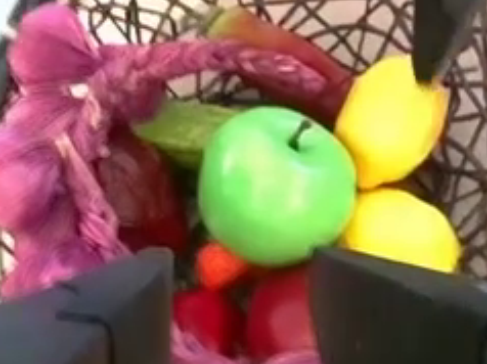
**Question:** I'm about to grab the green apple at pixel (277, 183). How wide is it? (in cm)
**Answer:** It measures about 7.8 centimeters.

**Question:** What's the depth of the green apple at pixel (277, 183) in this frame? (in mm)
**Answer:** The depth is 313 millimeters.

